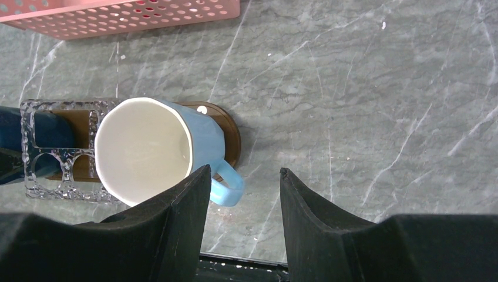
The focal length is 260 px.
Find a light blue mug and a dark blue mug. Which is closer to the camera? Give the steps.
Light blue mug: at (158, 139), depth ≈ 24.9 cm
Dark blue mug: at (52, 128), depth ≈ 28.6 cm
Depths: 24.9 < 28.6
Answer: light blue mug
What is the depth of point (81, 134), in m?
0.330
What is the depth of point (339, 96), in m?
0.290
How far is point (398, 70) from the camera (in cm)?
27.7
